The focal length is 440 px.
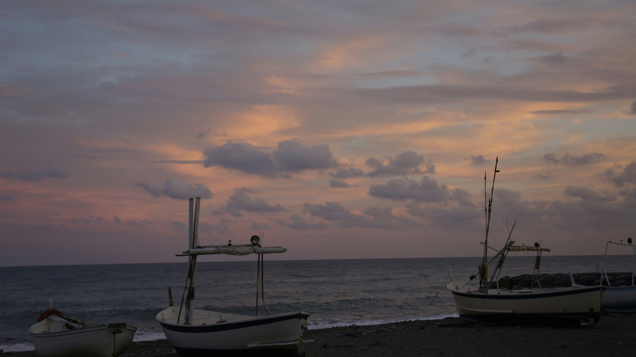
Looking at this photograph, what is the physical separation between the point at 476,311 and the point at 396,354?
22.2ft

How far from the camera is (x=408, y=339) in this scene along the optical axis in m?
16.5

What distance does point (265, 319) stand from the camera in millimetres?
11695

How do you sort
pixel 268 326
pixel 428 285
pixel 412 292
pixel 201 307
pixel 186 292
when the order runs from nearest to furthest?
pixel 268 326 → pixel 186 292 → pixel 201 307 → pixel 412 292 → pixel 428 285

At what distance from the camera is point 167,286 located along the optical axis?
2357 inches

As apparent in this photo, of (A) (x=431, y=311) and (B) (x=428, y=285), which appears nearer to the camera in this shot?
(A) (x=431, y=311)

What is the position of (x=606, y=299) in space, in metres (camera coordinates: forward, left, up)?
(21.00, -13.78, -5.76)

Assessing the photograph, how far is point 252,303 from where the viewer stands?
36.9 m

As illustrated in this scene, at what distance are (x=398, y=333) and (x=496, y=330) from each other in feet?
12.6

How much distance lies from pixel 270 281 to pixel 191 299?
53.5m

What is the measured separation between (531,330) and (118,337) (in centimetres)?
1479

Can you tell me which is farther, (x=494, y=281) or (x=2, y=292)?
(x=2, y=292)

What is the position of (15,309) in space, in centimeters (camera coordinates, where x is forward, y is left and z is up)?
(3734, 2570, -1114)

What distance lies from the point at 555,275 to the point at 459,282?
1781cm

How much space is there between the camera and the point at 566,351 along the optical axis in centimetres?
1275

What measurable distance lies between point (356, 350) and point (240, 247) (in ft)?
17.7

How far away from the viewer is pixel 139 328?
24859mm

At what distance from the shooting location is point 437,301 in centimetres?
3512

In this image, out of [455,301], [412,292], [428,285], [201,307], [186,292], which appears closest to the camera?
[186,292]

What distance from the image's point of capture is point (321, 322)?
2600 cm

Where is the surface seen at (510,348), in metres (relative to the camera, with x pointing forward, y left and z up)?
(13.71, -5.98, -5.28)

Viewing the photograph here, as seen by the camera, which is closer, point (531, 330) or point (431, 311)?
point (531, 330)

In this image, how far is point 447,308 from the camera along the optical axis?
1230 inches
